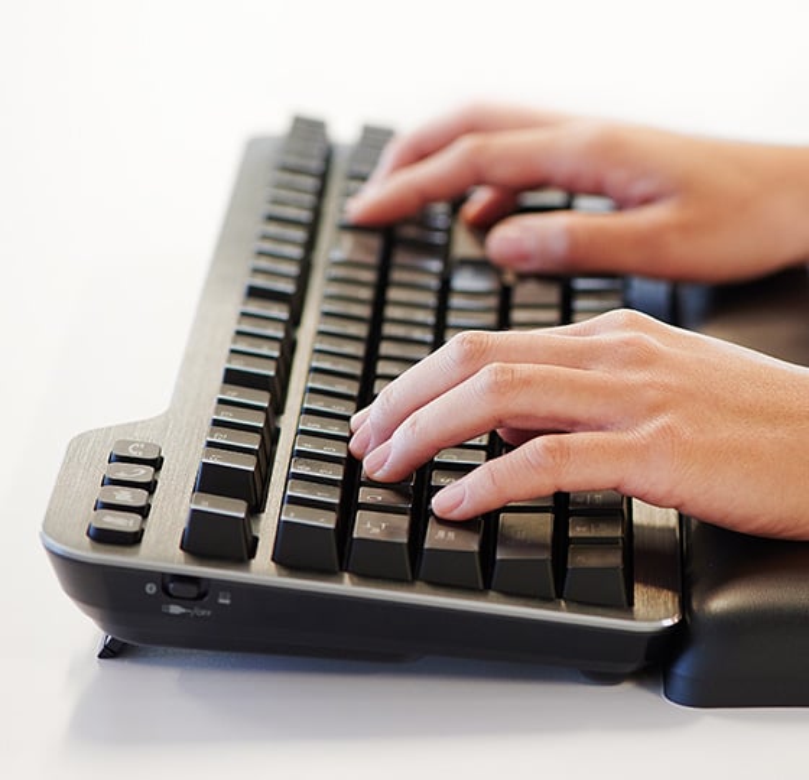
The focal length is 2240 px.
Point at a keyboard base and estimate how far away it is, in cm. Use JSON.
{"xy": [335, 624], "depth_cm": 59.1}
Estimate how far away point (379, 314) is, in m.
0.70
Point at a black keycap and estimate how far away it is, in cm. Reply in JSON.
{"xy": [525, 555], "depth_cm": 59.0}
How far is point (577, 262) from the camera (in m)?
0.73
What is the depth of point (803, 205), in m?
0.74
